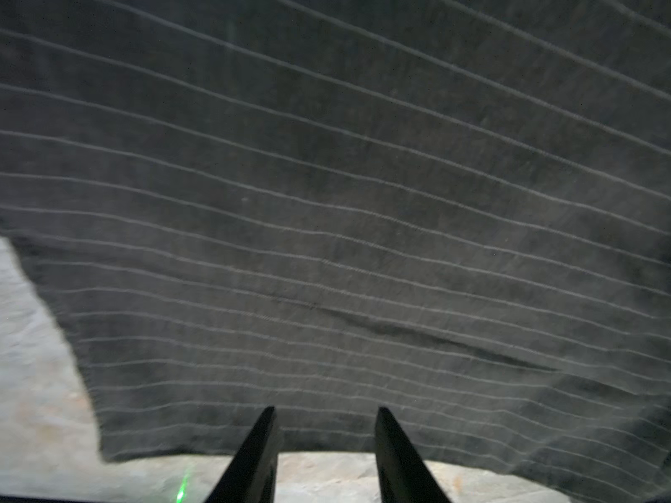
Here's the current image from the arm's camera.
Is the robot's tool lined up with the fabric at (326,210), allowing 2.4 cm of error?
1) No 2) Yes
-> 1
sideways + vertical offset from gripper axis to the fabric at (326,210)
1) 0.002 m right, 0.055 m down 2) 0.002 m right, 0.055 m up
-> 2
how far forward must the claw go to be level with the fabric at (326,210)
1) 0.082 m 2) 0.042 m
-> 2
